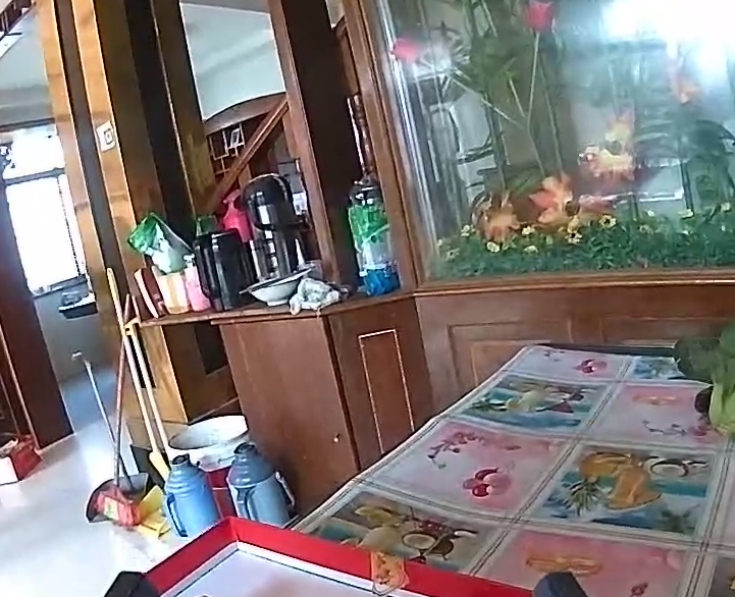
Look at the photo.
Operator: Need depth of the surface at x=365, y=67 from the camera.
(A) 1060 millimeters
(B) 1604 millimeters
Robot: B
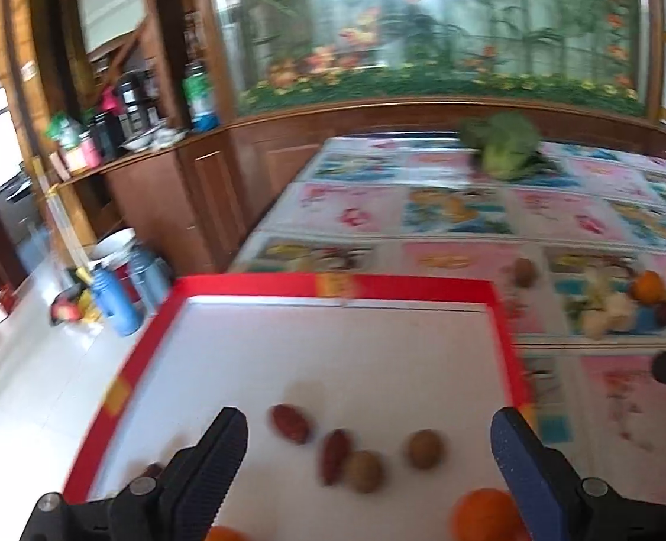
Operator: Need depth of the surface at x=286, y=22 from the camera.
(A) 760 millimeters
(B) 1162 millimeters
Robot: B
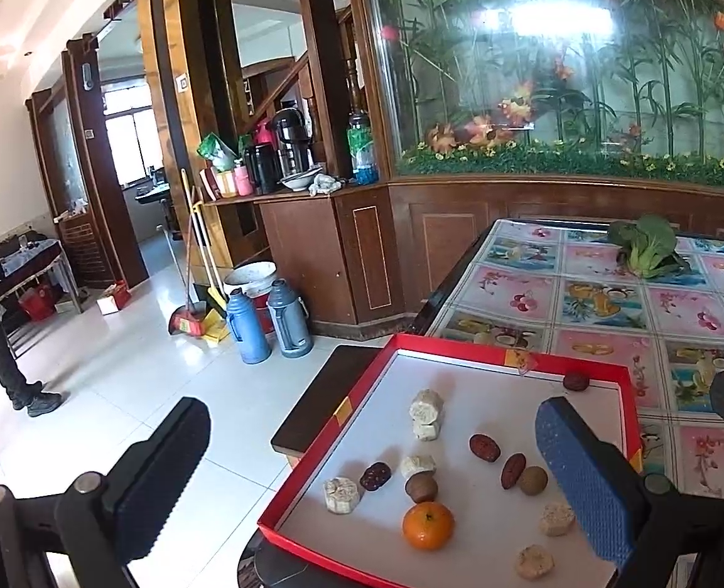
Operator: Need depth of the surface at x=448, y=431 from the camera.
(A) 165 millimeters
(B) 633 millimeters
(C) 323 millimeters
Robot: C
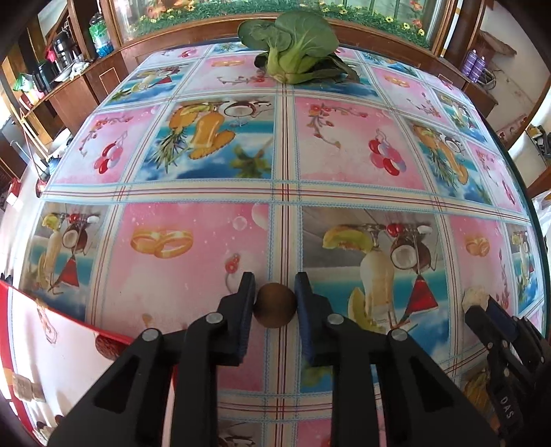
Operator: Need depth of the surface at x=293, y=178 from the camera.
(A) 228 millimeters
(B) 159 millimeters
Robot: B
